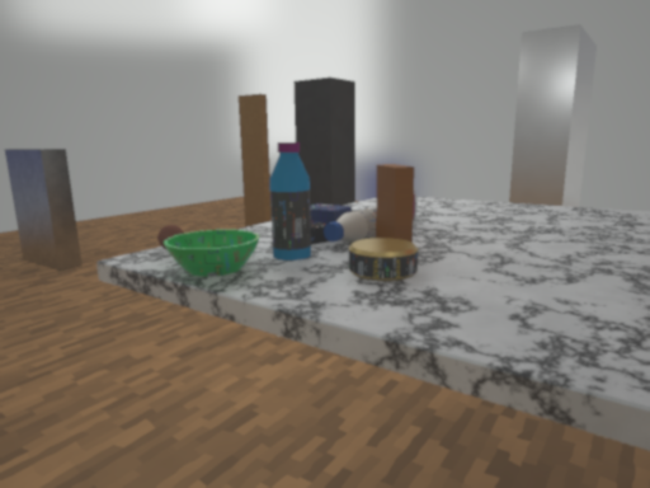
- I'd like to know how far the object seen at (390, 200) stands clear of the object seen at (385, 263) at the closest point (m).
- 0.049 m
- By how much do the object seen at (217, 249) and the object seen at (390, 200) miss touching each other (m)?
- 0.191 m
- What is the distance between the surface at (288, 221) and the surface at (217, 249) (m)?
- 0.121 m
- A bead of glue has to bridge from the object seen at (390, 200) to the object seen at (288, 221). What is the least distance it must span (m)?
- 0.114 m
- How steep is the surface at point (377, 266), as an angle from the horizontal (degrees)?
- 90 deg
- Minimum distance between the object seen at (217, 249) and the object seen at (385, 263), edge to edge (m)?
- 0.115 m
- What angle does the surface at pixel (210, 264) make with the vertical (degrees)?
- 35 deg
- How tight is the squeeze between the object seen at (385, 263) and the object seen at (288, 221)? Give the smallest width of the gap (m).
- 0.079 m
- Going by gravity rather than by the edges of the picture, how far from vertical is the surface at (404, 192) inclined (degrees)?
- 0 deg
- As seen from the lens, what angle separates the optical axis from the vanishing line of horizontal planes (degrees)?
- 13 deg
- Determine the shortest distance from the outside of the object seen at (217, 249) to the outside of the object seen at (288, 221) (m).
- 0.029 m
